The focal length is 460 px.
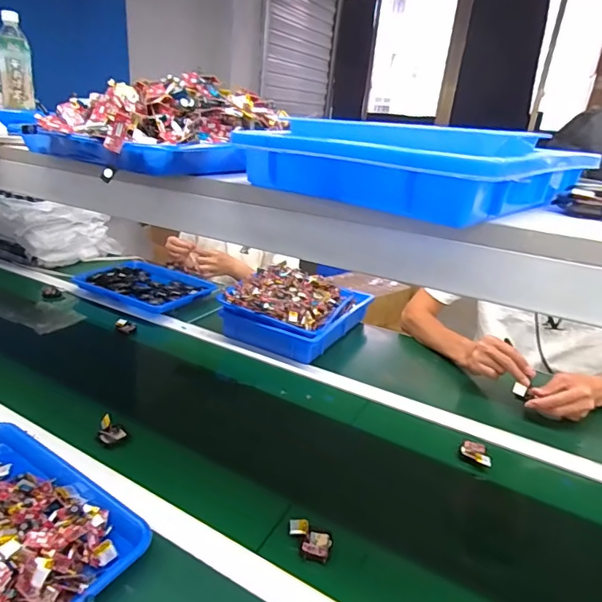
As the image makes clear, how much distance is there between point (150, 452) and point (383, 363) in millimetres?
567

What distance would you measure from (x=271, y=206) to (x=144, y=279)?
3.053 feet

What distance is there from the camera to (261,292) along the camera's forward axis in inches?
41.70

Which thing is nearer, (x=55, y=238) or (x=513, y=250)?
(x=513, y=250)

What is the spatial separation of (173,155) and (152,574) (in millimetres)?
428

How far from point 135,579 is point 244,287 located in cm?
66.7

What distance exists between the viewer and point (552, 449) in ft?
2.69

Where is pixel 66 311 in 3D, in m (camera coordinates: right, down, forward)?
(-0.722, 0.034, 1.371)

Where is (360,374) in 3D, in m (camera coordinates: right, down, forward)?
(0.130, 0.163, 1.045)

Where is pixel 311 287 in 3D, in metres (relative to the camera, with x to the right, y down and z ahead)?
(0.024, -0.031, 1.110)

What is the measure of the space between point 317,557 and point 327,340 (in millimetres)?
504

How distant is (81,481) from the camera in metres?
0.57

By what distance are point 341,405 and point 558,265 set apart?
1.851 feet

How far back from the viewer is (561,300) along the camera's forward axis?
1.076 feet

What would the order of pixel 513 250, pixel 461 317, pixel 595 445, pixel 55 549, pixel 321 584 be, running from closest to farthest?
pixel 513 250 < pixel 55 549 < pixel 321 584 < pixel 595 445 < pixel 461 317

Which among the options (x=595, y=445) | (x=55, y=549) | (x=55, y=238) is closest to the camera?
(x=55, y=549)

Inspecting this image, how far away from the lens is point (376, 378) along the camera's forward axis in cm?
103.4

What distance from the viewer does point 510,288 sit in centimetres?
33.9

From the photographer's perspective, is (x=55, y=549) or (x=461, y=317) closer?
(x=55, y=549)

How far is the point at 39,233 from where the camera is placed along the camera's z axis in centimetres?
126.0

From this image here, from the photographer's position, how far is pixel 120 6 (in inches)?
81.92

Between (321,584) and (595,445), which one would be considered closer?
(321,584)

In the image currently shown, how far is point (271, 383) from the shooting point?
1.02 m
